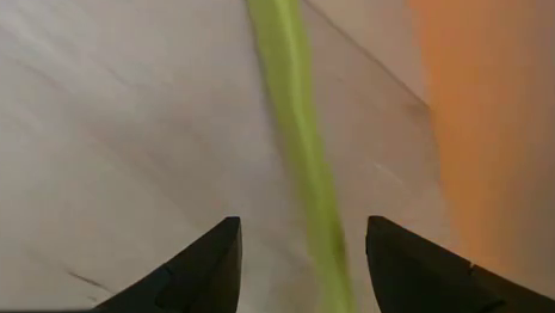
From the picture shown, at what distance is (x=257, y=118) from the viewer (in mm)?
122

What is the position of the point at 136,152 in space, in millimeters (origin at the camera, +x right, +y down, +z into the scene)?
(-42, -1, 114)

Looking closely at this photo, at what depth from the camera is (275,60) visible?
0.120 metres

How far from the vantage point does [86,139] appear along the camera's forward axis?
111mm

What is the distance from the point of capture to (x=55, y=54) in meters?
0.108

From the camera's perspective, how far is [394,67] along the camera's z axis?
0.131 meters

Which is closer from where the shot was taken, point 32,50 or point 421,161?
point 32,50

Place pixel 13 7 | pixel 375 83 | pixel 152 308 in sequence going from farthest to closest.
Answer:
1. pixel 375 83
2. pixel 13 7
3. pixel 152 308

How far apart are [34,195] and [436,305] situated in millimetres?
107

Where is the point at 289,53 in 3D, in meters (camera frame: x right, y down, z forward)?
(0.004, -0.031, 0.118)

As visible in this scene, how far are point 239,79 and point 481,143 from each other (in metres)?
0.089

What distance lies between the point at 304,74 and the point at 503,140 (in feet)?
0.258

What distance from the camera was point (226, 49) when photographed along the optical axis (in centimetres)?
11.8

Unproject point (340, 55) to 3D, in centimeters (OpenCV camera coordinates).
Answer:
(2.0, -3.3, 12.6)

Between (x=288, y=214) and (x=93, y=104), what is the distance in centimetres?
6.7

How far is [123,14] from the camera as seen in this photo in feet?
0.365

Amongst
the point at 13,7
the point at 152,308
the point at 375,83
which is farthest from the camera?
the point at 375,83

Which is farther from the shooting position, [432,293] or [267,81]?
[267,81]

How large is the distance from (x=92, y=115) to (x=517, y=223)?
0.152 m

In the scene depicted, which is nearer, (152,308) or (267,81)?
(152,308)

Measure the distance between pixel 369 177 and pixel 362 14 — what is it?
5.3 centimetres

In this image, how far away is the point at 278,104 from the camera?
0.400 feet

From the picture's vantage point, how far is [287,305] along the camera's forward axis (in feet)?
0.418
